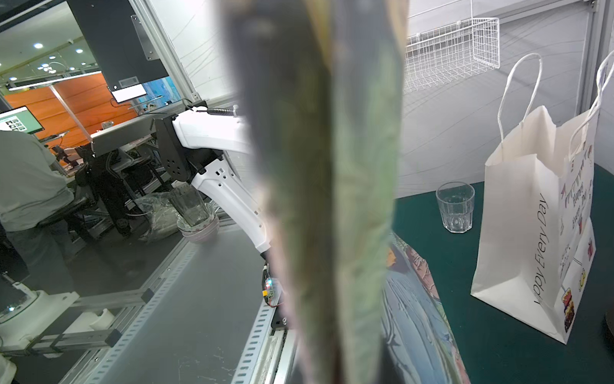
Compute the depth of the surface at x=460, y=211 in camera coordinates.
Roughly 21.8 in from the viewpoint.
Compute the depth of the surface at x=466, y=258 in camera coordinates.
Roughly 20.7 in from the viewpoint.
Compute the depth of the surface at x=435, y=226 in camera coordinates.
Roughly 24.7 in from the viewpoint.
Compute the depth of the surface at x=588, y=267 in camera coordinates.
Roughly 15.9 in from the viewpoint.
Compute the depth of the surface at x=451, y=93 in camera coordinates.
Roughly 24.2 in from the viewpoint.
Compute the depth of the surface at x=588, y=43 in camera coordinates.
Roughly 19.6 in from the viewpoint.
